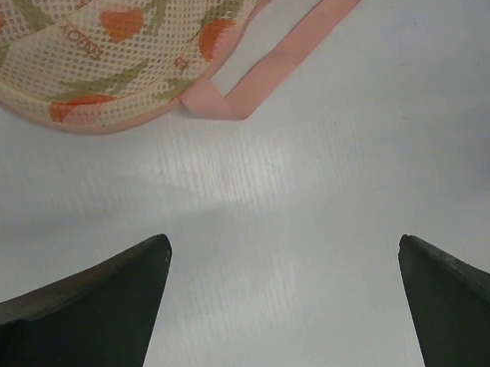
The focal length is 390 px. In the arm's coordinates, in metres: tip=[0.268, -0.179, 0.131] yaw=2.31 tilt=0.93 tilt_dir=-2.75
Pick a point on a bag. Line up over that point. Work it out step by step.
Bag: pixel (86, 43)
Where the gripper would land: (210, 220)
Error right in the image ~ -0.070 m
Error up in the image ~ 0.094 m
Image right, in the arm's axes = (cos(yaw), sin(yaw)) = (cos(2.31), sin(2.31)) = (-0.674, 0.739)
Image up, in the arm's axes = (-sin(yaw), cos(yaw)) = (-0.739, -0.674)
Move = error right * image right + error up * image up = -0.070 * (-0.674, 0.739) + 0.094 * (-0.739, -0.674) = (-0.022, -0.115) m
New position = tip + move = (0.268, -0.179) + (-0.022, -0.115) = (0.246, -0.294) m
Length of the move = sqrt((-0.022)**2 + (-0.115)**2) = 0.117 m
Lined up to begin with (within 0.02 m)? 0.117 >= 0.02, so no
